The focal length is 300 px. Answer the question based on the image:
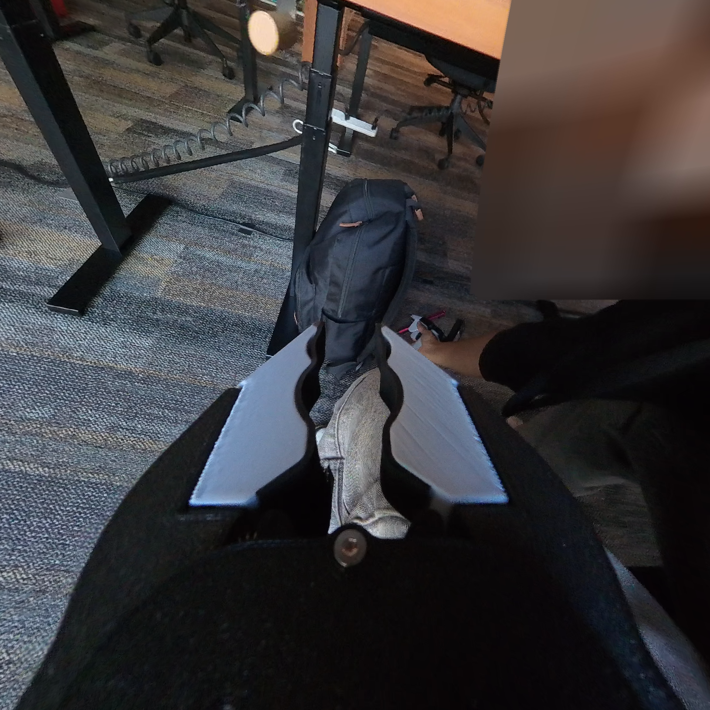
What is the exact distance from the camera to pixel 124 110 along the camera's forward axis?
1372mm

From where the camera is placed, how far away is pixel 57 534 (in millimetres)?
560

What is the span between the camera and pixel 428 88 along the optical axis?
8.797 ft

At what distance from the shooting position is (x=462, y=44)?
0.246 metres

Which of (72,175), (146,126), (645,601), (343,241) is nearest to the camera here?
(645,601)

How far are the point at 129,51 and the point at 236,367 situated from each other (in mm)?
2203

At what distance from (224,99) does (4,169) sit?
44.60 inches

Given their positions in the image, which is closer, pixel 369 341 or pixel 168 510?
pixel 168 510

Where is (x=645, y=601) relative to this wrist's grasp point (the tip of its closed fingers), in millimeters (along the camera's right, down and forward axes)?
(172, 160, 24)

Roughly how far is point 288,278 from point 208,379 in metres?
0.453

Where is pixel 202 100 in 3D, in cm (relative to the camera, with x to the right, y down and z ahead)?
(-82.0, -136.4, 159.8)

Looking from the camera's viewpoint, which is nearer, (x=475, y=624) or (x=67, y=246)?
(x=475, y=624)

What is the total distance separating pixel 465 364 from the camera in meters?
0.605

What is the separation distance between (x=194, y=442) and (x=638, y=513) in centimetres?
130.9

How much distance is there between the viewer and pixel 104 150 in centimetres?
118.4

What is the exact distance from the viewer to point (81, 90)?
137.4 cm

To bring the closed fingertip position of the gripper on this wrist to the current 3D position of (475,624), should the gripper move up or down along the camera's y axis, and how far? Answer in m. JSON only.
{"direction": "down", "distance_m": 0.053}

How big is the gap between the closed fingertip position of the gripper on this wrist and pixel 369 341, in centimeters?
68.4

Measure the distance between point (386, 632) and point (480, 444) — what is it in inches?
1.81

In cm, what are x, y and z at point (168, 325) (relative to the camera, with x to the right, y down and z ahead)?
(-52.8, -8.3, 84.1)

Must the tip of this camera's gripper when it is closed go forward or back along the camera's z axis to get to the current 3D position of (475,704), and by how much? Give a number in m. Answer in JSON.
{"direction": "back", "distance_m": 0.116}

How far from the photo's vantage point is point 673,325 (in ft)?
0.861

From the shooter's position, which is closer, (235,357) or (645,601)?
(645,601)

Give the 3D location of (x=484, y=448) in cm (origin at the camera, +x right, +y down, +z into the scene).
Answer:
(3.2, 2.3, 7.5)

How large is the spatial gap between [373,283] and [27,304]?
904mm

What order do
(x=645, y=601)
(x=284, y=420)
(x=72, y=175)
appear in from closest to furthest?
1. (x=284, y=420)
2. (x=645, y=601)
3. (x=72, y=175)

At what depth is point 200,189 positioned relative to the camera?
3.913 feet
